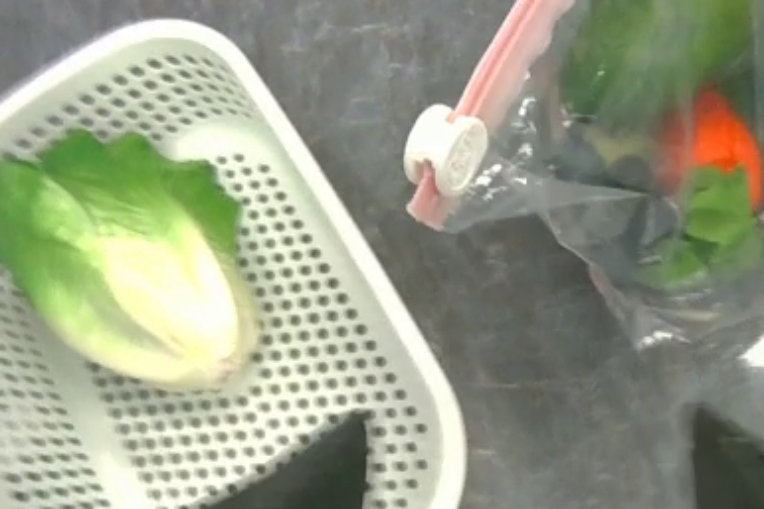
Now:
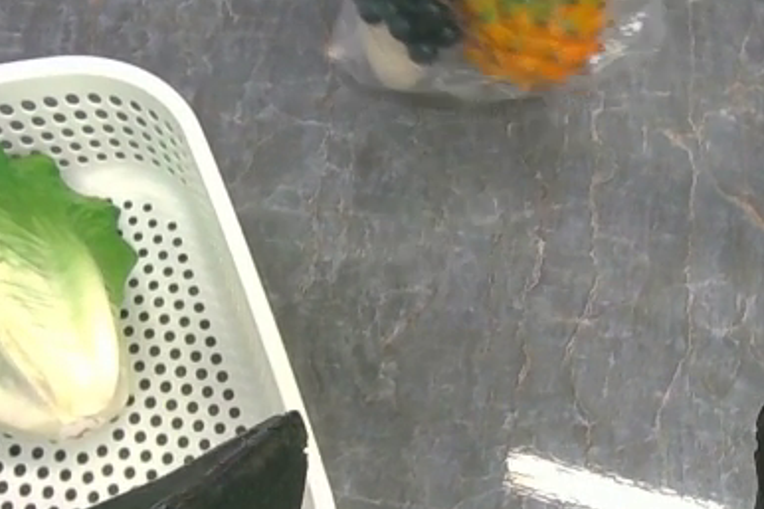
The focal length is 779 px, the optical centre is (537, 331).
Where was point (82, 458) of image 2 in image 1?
[242, 401]
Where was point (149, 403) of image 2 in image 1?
[285, 338]
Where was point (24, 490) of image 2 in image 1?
[204, 439]
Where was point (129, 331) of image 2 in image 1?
[252, 277]
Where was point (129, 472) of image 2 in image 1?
[284, 405]
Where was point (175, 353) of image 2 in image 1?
[295, 287]
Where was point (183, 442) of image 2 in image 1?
[322, 368]
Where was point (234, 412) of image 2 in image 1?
[361, 329]
